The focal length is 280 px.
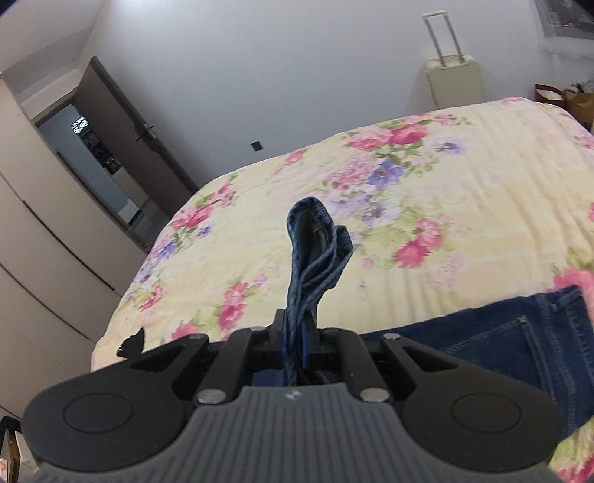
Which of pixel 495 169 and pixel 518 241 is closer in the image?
pixel 518 241

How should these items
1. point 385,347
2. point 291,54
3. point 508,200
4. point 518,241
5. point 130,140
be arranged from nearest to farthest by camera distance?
point 385,347 < point 518,241 < point 508,200 < point 291,54 < point 130,140

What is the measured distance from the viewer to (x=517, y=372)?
25.1cm

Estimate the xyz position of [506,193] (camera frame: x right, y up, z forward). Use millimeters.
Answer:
(442, 115, 442)

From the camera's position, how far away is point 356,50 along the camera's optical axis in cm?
147.2

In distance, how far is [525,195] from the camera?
41.3cm

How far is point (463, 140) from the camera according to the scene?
0.611 meters

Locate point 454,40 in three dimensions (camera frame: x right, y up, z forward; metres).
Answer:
(0.970, 1.260, 1.106)

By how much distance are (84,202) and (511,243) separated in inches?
91.45

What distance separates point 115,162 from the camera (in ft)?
12.765

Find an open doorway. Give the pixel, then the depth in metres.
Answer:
[108,167], 3.828 metres

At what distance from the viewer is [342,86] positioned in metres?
1.705

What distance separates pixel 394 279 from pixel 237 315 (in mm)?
359

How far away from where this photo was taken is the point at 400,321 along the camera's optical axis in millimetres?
423

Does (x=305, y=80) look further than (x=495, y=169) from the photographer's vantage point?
Yes

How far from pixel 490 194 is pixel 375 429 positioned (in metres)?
0.597

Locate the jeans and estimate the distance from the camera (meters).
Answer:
(520,334), 0.275 meters

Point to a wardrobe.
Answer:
[45,223]

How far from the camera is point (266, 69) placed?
1732 mm

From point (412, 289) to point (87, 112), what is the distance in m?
3.191
